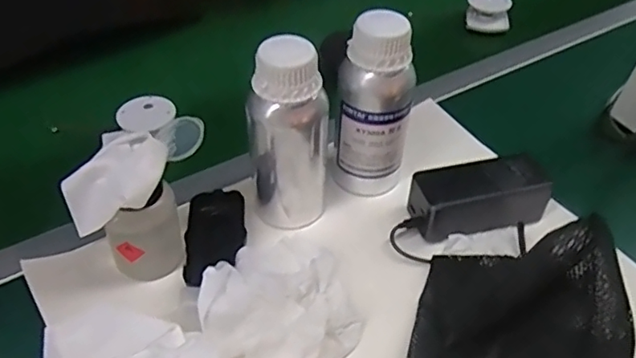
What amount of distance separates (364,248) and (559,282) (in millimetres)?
172

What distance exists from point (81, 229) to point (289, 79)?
0.194 metres

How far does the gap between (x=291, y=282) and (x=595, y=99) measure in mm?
526

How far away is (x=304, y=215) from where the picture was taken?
0.537 metres

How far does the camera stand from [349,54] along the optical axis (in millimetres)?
492

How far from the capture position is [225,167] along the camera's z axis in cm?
60.3

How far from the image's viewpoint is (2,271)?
0.496 m

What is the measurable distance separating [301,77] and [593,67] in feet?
1.750

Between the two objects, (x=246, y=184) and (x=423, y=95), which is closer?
(x=246, y=184)

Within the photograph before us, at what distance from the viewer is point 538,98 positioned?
731mm

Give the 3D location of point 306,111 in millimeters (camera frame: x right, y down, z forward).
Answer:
(-10, -57, 466)

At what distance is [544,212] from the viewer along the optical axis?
21.59 inches

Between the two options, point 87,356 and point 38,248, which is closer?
point 87,356

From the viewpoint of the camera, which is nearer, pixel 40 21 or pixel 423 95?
pixel 423 95

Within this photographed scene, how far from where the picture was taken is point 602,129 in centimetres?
65.0

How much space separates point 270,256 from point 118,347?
0.493 feet

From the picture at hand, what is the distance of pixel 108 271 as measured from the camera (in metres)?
0.496

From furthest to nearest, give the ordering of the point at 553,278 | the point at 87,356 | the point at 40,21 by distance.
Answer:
the point at 40,21
the point at 553,278
the point at 87,356

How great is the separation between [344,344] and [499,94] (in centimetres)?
42.8

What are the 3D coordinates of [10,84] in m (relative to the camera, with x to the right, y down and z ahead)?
(-0.382, -0.117, 0.685)

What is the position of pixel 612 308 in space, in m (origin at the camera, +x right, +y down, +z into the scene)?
(0.221, 0.098, 0.414)

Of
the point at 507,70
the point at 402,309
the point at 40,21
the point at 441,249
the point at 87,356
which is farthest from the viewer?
the point at 40,21

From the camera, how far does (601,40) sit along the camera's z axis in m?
0.811
